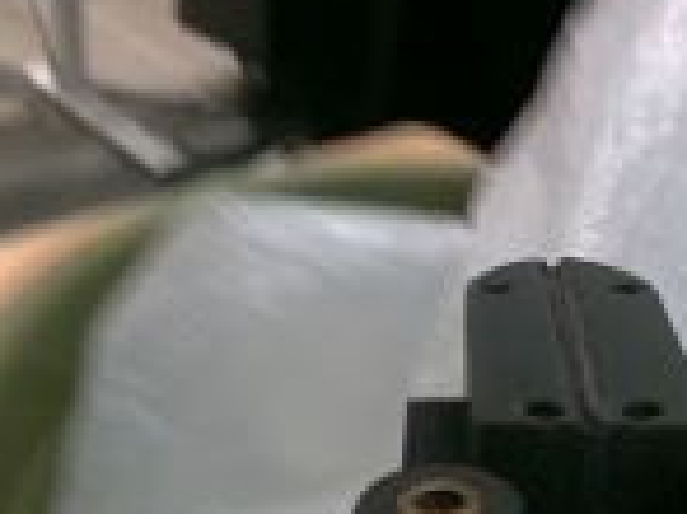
Q: Length of the straight line joining the spot at [161, 53] and the spot at [170, 151] (m)?
A: 0.54 meters
Q: Length of the straight line joining the spot at [11, 25] and the spot at [81, 95] (m)?
A: 0.44 meters
Q: Length of the straight line joining the spot at [170, 77] and the spot at [100, 105] (m)?
A: 0.26 meters
Q: what depth is the spot at [11, 25] at
I need it in m.
A: 2.50 meters
Q: Given the spot at [81, 95] and the spot at [44, 376], return the one closer to the camera.
A: The spot at [44, 376]
